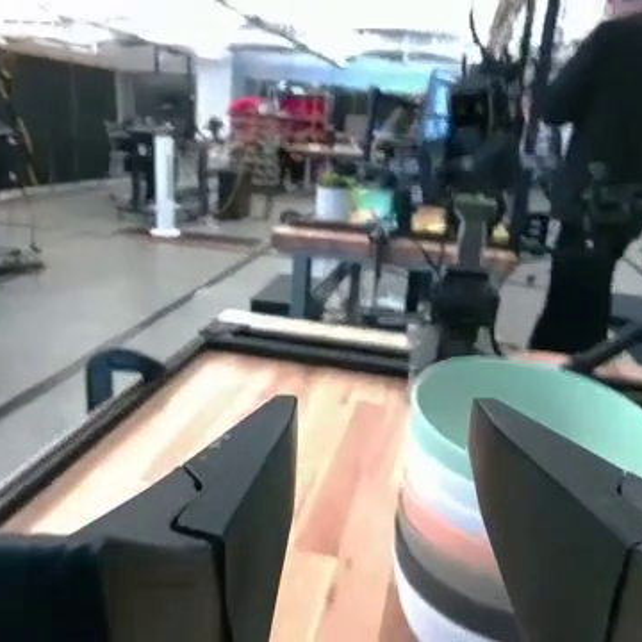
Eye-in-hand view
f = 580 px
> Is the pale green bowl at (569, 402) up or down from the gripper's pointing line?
down
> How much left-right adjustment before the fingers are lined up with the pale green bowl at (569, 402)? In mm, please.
right by 146
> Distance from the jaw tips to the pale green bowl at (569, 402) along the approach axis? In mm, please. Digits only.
260
